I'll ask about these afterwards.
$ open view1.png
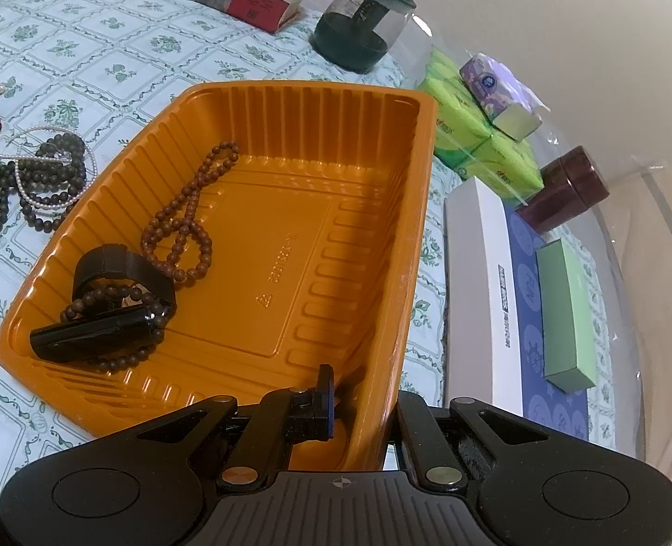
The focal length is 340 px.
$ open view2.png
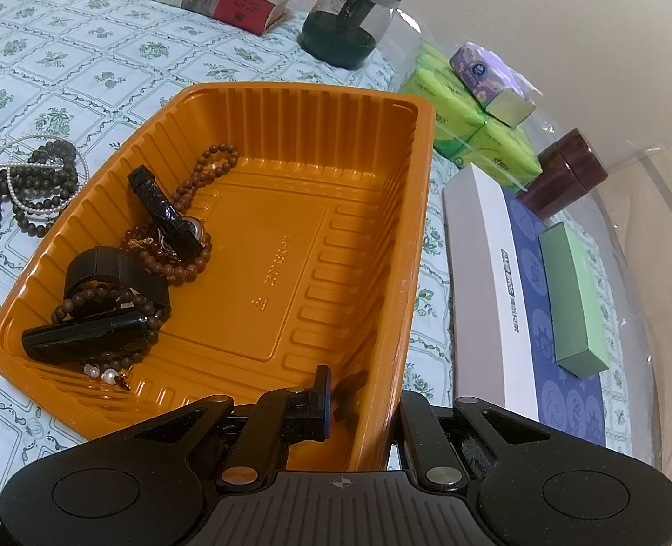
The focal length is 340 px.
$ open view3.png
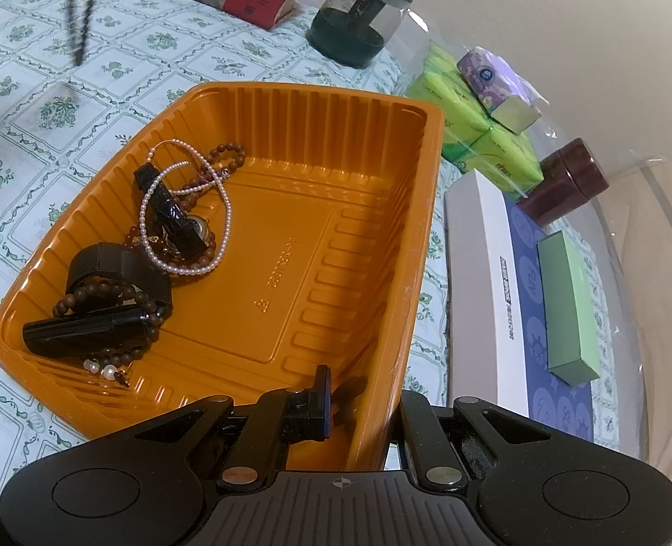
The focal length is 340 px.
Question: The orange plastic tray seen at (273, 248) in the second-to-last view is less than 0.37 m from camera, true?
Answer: yes

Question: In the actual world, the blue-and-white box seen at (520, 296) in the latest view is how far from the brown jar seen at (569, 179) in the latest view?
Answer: Roughly 0.311 m in a straight line.

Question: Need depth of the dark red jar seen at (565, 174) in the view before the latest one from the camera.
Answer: 0.484 m.

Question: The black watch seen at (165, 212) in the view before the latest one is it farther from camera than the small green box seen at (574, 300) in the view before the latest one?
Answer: no

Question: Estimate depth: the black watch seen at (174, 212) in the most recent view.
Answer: That's 0.179 m.

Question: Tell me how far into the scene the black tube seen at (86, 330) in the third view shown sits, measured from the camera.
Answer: About 0.142 m.

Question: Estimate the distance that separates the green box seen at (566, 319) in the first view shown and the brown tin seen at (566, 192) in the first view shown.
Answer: About 0.281 m apart.

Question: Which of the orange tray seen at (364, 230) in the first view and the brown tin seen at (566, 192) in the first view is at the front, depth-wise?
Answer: The orange tray.

